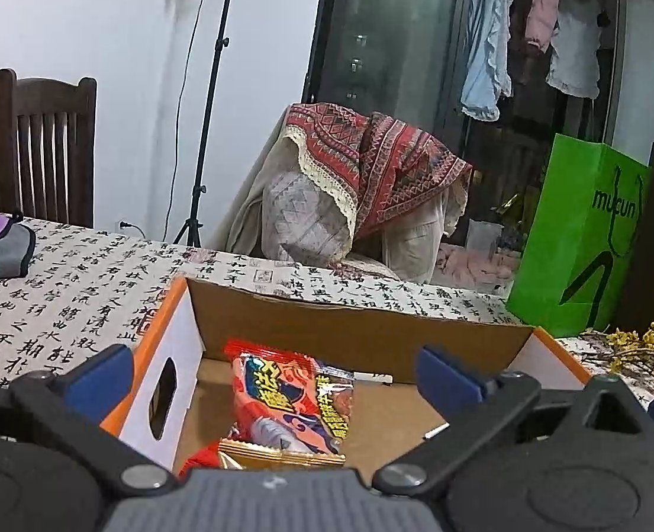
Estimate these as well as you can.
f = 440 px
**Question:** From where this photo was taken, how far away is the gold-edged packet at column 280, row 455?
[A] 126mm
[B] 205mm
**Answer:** B

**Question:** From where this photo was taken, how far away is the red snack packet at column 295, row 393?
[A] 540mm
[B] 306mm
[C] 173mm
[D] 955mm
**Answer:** B

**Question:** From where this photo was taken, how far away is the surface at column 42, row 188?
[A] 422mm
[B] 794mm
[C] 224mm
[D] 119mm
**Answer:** B

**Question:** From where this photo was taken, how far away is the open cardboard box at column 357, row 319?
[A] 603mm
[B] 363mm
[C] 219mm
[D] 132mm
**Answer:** B

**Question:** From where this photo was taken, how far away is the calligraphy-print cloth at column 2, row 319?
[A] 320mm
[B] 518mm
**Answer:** A

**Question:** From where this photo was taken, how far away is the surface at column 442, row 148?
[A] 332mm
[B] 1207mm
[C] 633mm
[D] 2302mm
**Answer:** B

